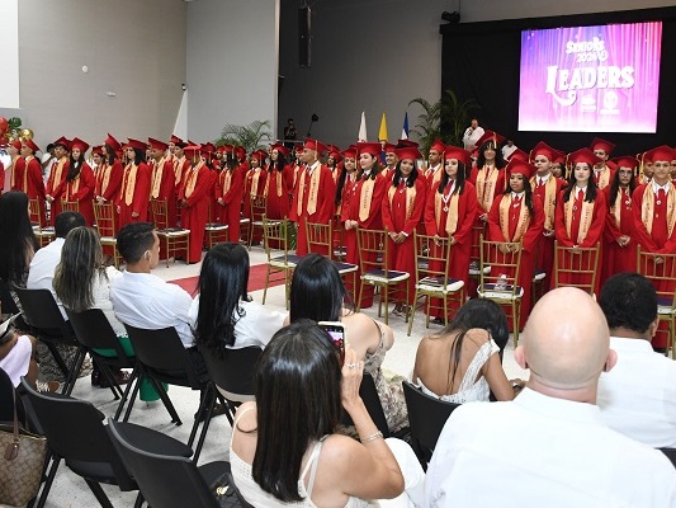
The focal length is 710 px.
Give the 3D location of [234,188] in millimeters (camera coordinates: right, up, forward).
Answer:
(-1532, 964, 10568)

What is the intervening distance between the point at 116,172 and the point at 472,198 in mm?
5583

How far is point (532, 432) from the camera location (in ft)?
4.25

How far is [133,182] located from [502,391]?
8.08 metres

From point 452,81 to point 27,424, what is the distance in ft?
50.8

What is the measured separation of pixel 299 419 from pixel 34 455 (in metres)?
1.40

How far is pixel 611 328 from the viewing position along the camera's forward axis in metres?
2.53

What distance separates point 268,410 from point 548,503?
0.65m

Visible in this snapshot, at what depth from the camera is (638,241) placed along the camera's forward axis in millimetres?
6243

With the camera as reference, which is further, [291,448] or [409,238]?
[409,238]

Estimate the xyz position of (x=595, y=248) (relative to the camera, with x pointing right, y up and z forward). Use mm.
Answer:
(2189, 48, 6006)

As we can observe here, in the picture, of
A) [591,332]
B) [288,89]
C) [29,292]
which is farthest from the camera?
[288,89]

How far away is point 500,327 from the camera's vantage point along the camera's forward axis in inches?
119

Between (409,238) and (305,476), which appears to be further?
(409,238)

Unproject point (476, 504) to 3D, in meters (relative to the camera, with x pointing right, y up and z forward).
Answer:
(0.27, -0.48, 1.36)

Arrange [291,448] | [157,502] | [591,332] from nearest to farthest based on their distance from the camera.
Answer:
[591,332], [291,448], [157,502]

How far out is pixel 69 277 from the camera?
3.76m

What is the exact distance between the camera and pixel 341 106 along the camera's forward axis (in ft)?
64.6

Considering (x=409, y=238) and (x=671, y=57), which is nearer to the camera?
(x=409, y=238)

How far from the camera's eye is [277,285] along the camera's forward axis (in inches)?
327

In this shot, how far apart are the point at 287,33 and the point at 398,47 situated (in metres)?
3.79

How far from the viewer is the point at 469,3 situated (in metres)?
17.0

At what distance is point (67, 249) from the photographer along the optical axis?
383cm
